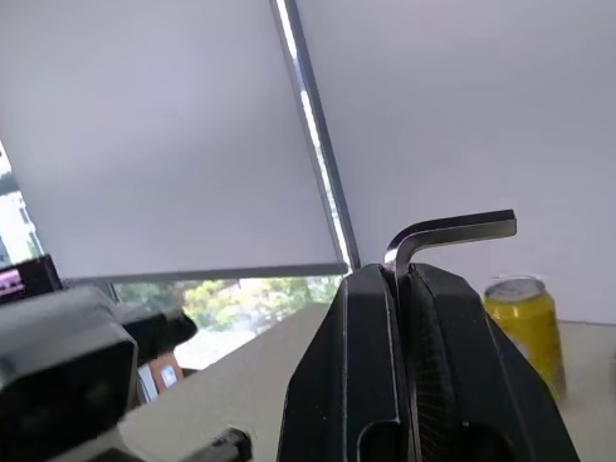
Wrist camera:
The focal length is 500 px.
Using depth, how far is the loose hex key seen at (445, 231) from the surface at (405, 452)? Round it.
Answer: 5 cm
Not the pixel distance, the real one: how far is the surface at (514, 4) from the surface at (531, 3)? Round it.
Answer: 2 cm
Tell me how far into the scene the loose hex key seen at (445, 231) sits, measured from the camera. Round it.
Answer: 10 cm
